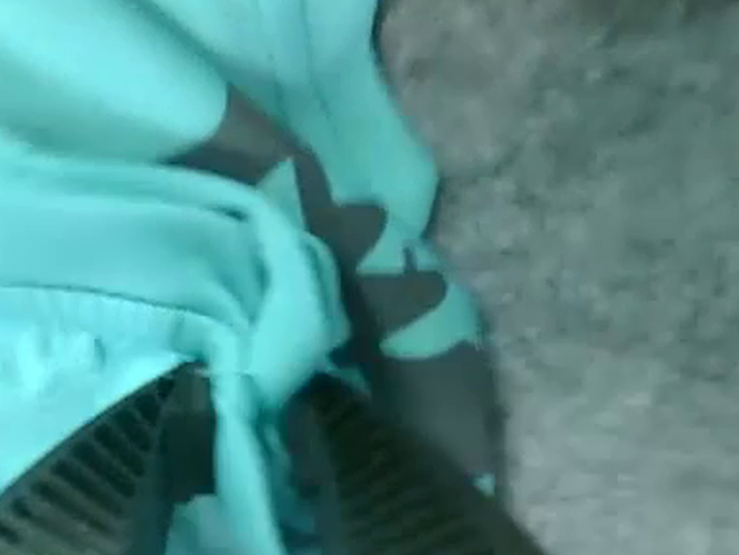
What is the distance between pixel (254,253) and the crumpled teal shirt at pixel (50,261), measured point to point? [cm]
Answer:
The crumpled teal shirt at pixel (50,261) lies at a distance from pixel (254,253) of about 2.7 centimeters.
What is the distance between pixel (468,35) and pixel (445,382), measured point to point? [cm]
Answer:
Pixel (445,382) lies at a distance from pixel (468,35) of about 5.5 centimeters.
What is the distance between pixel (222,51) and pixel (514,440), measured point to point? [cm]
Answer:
Pixel (514,440) lies at a distance from pixel (222,51) of about 8.0 centimeters.
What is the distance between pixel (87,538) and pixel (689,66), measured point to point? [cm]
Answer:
Pixel (689,66) lies at a distance from pixel (87,538) of about 10.9 centimeters.
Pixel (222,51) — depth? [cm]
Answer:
Along the camera's viewing axis, pixel (222,51) is 11.9 centimeters out.
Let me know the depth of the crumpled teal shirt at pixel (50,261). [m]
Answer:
Measured from the camera, the crumpled teal shirt at pixel (50,261) is 0.113 meters away.
